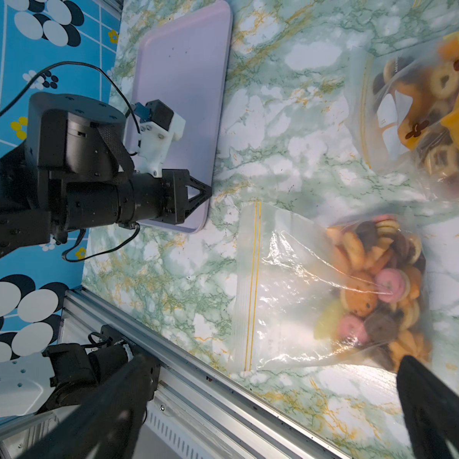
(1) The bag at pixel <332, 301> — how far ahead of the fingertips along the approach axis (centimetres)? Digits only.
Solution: 17.2
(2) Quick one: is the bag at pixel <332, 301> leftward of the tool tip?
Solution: no
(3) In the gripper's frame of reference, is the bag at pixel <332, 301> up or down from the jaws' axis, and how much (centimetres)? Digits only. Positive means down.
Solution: 12.3
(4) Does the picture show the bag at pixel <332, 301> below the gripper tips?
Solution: no
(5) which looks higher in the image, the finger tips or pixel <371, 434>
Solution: the finger tips
